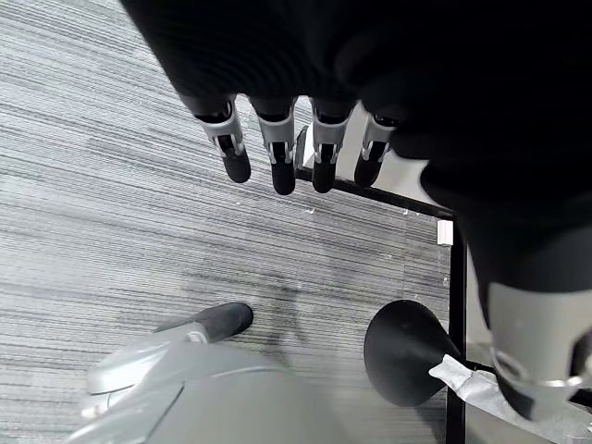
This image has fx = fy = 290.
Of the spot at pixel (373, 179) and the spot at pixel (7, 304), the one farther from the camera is the spot at pixel (7, 304).
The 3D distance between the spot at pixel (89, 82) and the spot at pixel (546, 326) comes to 0.721 m.
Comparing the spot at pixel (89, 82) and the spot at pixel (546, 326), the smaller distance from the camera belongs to the spot at pixel (546, 326).
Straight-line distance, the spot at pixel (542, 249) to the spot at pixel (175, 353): 0.319 m.
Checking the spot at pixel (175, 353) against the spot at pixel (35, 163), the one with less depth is the spot at pixel (175, 353).
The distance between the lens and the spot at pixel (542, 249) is 0.079 m.
